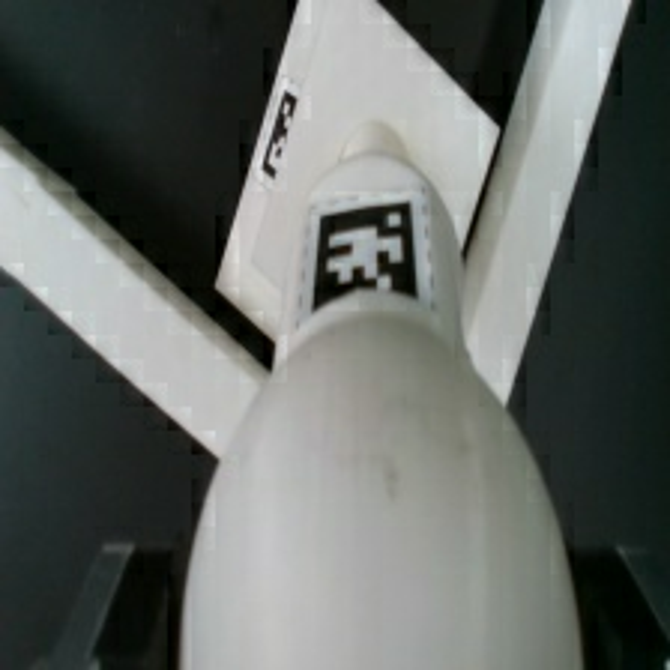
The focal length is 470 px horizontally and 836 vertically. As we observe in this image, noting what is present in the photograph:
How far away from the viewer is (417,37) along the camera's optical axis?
200 mm

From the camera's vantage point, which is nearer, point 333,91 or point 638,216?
point 333,91

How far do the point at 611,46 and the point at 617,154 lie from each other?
44mm

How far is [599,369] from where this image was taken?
211 mm

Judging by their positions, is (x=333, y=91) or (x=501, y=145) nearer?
(x=333, y=91)

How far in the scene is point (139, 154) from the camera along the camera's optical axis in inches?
7.67

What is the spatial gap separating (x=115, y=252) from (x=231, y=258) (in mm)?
42

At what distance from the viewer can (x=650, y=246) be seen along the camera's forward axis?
0.692ft

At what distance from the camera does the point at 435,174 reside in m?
0.182

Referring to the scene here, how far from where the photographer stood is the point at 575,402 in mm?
211

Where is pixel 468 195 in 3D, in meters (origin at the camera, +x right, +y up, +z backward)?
(0.050, 0.029, -0.183)

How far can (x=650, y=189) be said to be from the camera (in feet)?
0.688

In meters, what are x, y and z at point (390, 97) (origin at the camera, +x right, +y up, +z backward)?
(0.019, 0.050, -0.180)

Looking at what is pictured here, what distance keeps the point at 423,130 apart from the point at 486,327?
0.159 ft

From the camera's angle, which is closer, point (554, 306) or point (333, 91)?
point (333, 91)

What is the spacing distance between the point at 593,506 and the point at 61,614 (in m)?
0.233

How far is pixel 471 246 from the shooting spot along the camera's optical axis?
0.200 m

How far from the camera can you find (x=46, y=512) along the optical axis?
19.7cm

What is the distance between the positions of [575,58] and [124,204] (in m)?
0.178

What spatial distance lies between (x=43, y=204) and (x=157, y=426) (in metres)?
0.064

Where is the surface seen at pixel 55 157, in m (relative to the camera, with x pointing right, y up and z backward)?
(-0.116, 0.040, -0.193)
